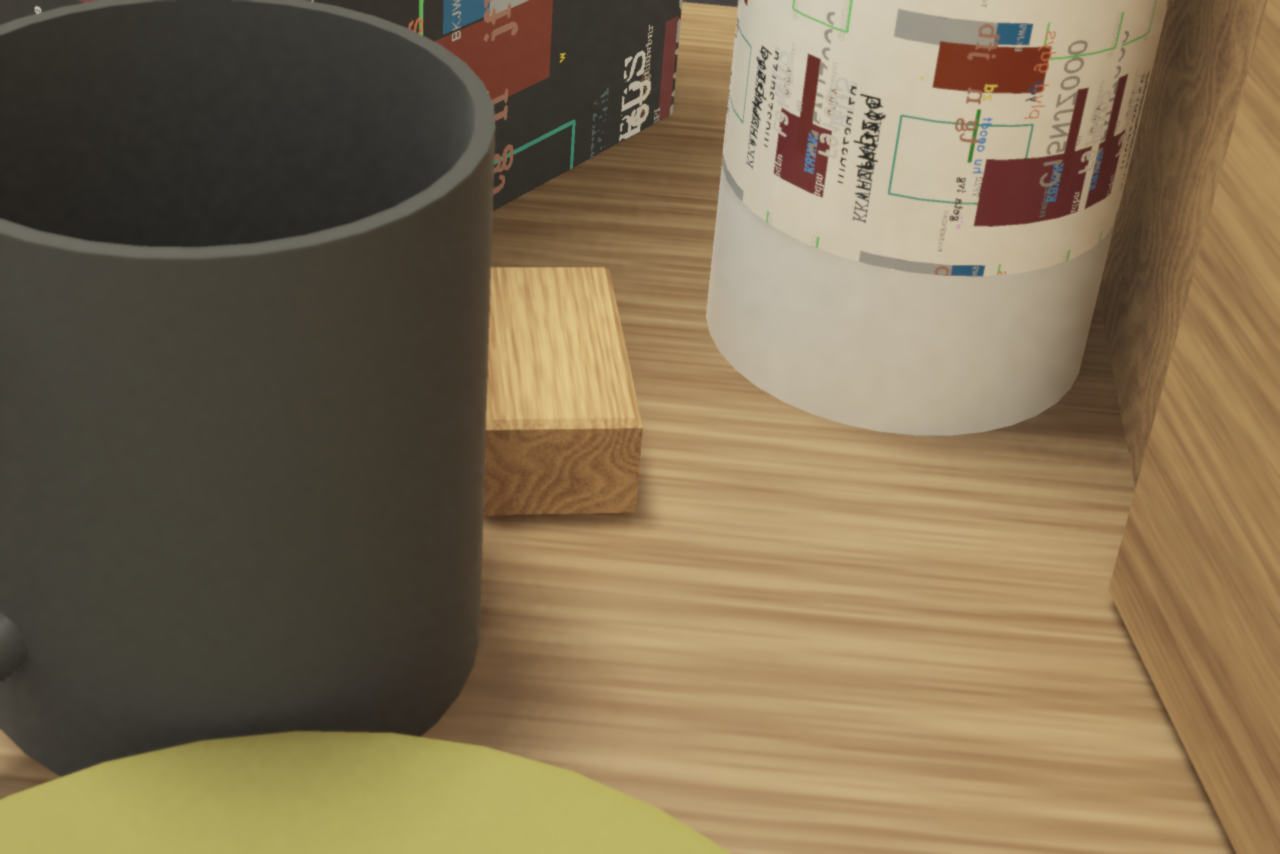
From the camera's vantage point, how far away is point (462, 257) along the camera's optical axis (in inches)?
11.39

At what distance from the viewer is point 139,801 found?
292mm

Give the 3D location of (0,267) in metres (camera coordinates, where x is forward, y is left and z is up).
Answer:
(0.263, 0.087, 0.022)

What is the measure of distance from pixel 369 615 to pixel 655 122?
257 millimetres

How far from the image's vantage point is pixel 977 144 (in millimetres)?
379

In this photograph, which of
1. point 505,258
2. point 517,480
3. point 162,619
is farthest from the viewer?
point 505,258

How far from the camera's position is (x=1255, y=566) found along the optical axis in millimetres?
312

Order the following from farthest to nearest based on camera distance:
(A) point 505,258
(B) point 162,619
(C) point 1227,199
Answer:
(A) point 505,258, (C) point 1227,199, (B) point 162,619

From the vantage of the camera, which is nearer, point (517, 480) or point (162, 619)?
point (162, 619)

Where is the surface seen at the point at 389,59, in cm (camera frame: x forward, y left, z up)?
(32.5, 4.2, 6.2)

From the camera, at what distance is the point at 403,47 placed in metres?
0.322

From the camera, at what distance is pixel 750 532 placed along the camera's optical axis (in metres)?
0.387

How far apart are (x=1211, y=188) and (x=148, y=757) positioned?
22.1 cm

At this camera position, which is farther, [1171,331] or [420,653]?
[1171,331]

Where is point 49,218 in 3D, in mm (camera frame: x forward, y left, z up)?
(334, 102, 36)

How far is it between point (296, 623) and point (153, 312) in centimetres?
6.0

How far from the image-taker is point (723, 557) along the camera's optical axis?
38.0 centimetres

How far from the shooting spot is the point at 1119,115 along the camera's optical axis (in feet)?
1.283

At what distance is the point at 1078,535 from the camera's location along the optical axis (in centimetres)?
39.4

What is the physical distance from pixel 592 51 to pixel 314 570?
0.767 ft

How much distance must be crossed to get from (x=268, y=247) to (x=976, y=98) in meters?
0.165

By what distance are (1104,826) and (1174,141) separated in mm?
155
